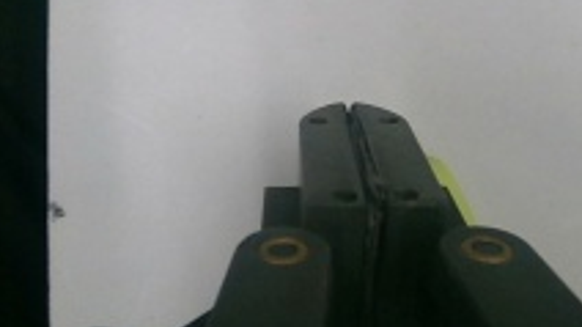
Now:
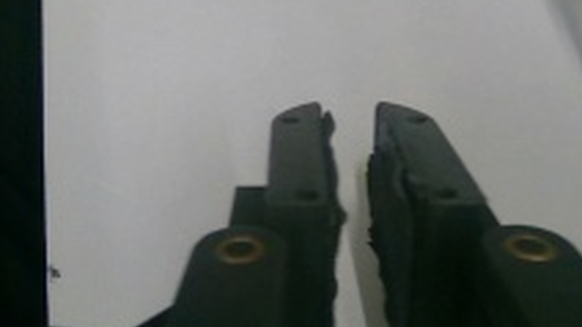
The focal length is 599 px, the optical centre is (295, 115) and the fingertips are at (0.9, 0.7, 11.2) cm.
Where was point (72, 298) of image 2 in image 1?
[77, 240]
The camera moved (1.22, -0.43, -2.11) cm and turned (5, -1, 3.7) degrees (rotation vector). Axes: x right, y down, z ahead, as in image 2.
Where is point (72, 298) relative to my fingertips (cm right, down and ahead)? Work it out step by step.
Match in image 1: (77, 240)
Lens distortion: small
Corrected for the turn = (77, 240) rotated by (-5, 1, -3.7) degrees = (94, 309)
Shift in x = 94 - 72 = 22 px
Pixels from centre = 94 - 295 = -201 px
Depth = (focal length * move right - pixels from centre * move ahead) / shift = (599 * 1.22 - (-201) * (-2.11)) / 22 = (730.78 - 424.11) / 22 = 306.67 / 22 = 13.9 cm
Right of the camera = (x - centre x) * depth / focal length = (72 - 295) * 13.9 / 599 = -5.2 cm
Down from the camera = (y - centre y) * depth / focal length = (298 - 115) * 13.9 / 599 = 4.2 cm
Offset = (right, down, depth) - fingertips = (-5.2, 4.2, 13.9) - (0.9, 0.7, 11.2) = (-6.1, 3.5, 2.7) cm
If I closed now, would that point be between the fingertips? no
